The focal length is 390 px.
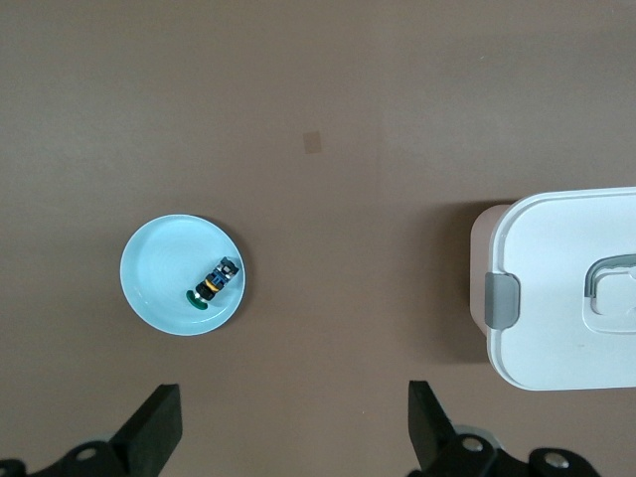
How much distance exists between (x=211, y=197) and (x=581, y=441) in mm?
725

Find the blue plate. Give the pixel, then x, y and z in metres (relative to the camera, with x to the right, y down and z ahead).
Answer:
(149, 289), at (-0.263, 0.072, 0.587)

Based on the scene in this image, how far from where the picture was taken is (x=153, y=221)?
0.556 metres

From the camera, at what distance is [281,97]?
54.7 centimetres

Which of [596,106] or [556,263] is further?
[596,106]

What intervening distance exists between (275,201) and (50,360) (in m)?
0.445

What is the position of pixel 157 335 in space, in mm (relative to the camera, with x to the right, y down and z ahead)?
(-258, 146, 605)

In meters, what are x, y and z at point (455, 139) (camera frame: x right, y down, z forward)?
(0.195, -0.150, 0.558)

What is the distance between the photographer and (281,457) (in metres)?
0.642

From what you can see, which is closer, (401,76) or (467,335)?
(401,76)

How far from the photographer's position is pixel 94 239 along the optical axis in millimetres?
579

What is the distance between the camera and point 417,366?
2.021 ft

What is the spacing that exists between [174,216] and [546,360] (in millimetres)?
521

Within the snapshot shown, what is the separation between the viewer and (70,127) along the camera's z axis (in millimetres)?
552

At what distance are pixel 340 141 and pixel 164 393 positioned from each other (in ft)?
1.547

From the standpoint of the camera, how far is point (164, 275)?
1.922 feet

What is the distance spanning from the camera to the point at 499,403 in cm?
62.8

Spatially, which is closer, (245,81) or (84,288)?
(245,81)
